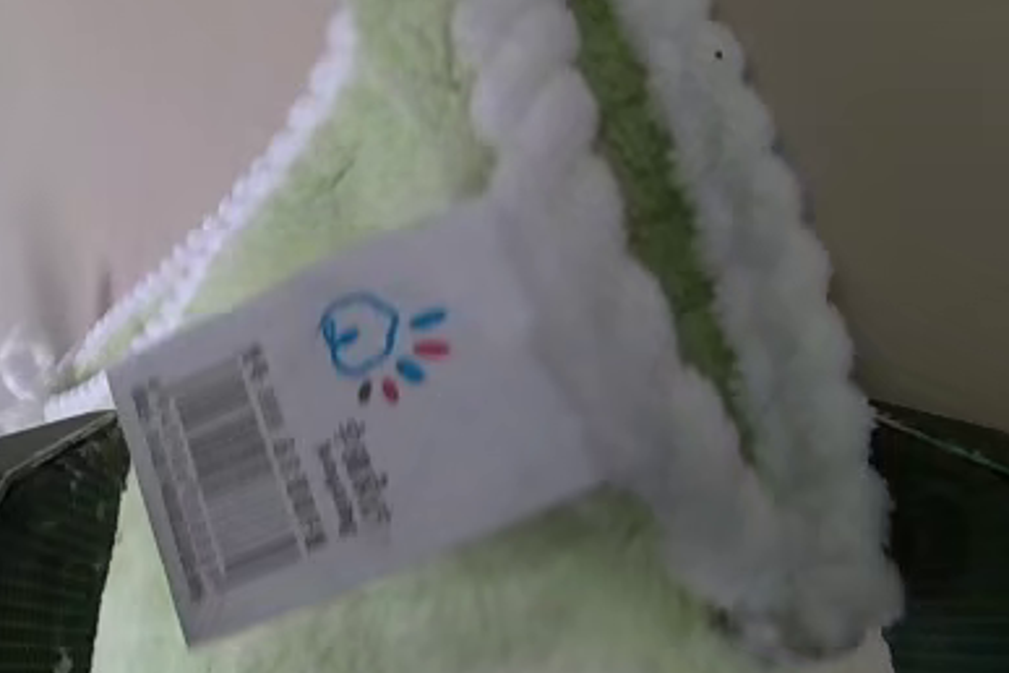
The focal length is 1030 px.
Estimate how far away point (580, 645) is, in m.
0.098
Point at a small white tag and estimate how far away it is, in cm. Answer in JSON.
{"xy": [361, 421], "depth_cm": 8.6}
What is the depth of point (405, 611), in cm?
11.8
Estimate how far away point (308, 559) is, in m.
0.085
